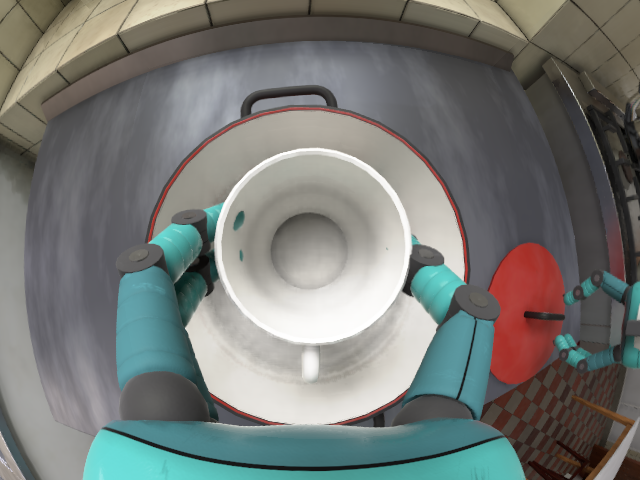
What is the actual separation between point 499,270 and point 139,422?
36.4cm

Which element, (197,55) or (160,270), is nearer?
(160,270)

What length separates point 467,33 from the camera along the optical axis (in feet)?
1.00

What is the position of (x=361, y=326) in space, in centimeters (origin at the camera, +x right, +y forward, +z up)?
(1.7, 10.1, -3.6)

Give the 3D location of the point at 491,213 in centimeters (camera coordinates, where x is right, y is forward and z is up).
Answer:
(23.4, 29.0, 3.6)

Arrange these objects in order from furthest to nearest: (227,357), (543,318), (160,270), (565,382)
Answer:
1. (565,382)
2. (543,318)
3. (227,357)
4. (160,270)

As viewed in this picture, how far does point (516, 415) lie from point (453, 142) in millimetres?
1820

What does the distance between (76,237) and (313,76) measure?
403 millimetres

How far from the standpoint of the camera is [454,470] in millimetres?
22

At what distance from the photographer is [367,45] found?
0.32m

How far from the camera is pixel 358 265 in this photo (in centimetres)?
15.7

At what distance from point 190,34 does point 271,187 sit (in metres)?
0.36

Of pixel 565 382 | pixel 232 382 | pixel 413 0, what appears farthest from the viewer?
pixel 565 382

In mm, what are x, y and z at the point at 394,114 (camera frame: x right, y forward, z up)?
(99, 298, 166)

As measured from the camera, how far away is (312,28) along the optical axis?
0.29 m

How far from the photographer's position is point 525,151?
1.040ft

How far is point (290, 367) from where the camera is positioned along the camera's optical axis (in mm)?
230

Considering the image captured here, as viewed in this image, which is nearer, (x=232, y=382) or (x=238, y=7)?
(x=232, y=382)

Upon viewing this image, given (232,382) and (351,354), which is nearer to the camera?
(232,382)

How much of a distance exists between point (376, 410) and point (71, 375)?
0.42 meters

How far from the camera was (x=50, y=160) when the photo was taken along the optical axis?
0.25 m

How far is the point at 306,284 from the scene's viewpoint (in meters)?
0.16

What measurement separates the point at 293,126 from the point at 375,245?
10.6 centimetres
